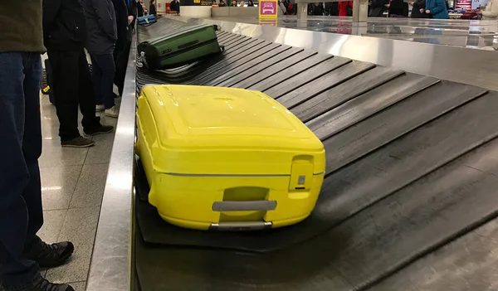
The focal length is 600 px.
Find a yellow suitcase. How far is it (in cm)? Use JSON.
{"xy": [226, 158], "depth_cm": 206.2}
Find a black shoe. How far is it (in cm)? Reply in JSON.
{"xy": [50, 254], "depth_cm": 263.1}
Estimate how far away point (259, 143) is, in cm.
208.5
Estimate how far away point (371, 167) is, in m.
2.390
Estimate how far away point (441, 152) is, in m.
2.289
